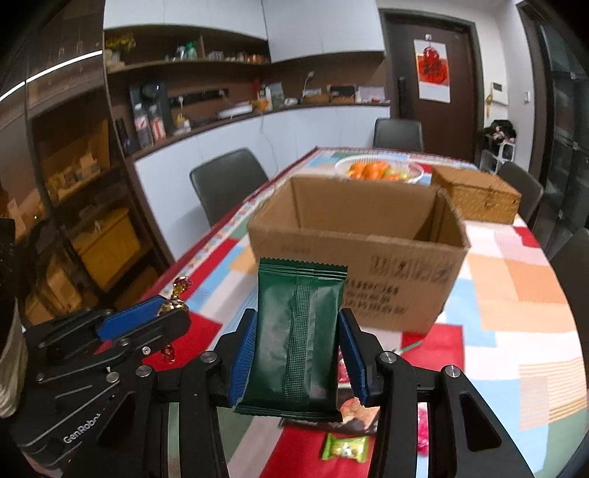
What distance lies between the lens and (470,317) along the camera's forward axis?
25.8cm

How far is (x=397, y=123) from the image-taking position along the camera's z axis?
4.522 feet

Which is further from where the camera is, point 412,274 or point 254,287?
point 254,287

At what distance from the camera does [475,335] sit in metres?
0.23

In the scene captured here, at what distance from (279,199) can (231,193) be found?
0.67 m

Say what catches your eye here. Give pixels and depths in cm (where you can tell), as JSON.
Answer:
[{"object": "wicker box", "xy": [474, 195], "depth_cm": 41.1}, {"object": "green sweet", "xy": [344, 446]}, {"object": "patchwork tablecloth", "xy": [515, 294]}, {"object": "dark green snack packet", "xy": [299, 338], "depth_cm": 10.8}, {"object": "candy", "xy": [177, 294]}]

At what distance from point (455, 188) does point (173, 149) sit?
110.5cm

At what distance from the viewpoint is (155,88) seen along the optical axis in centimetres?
88.4

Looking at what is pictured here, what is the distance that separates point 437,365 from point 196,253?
0.50 m

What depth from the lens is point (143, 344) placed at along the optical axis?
3.41 inches

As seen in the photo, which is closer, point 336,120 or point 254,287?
point 254,287

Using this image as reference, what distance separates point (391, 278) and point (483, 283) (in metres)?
0.25

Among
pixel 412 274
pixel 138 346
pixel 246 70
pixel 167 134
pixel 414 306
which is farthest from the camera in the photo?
pixel 246 70

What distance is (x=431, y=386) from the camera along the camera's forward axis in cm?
6.2

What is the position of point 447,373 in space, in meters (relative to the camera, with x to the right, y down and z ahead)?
(0.055, 0.044, 0.061)

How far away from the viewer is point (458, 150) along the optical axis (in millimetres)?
1763

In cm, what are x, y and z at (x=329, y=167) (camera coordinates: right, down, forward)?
(12.4, -33.8, 84.6)

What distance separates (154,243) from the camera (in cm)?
101.4
